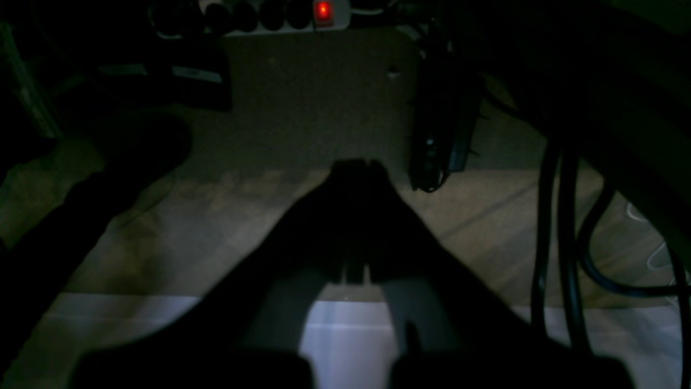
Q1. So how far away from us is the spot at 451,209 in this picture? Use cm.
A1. 80.8

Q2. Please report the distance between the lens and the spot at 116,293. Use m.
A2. 1.125

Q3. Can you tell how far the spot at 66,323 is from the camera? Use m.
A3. 1.014

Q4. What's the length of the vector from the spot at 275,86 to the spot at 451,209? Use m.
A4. 0.545

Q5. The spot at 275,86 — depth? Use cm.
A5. 60.5

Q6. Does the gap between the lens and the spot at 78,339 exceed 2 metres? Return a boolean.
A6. false

